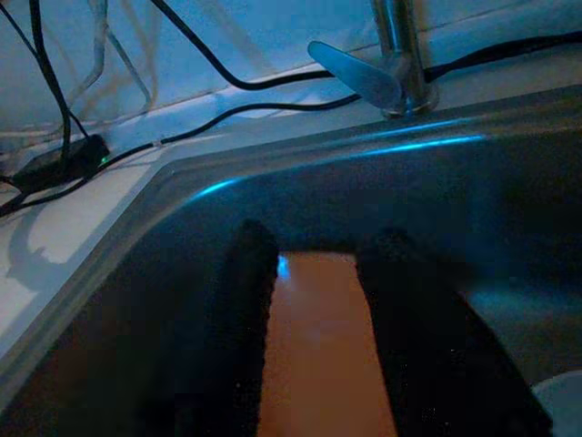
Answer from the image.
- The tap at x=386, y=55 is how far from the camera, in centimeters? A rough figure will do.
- 27 centimeters
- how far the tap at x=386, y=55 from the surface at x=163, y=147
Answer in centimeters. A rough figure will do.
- 29 centimeters
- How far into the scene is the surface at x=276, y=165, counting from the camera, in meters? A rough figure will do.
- 0.32 meters
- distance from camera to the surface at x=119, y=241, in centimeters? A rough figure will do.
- 33 centimeters
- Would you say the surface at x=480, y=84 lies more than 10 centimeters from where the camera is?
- Yes
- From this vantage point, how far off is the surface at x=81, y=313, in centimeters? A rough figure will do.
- 28 centimeters
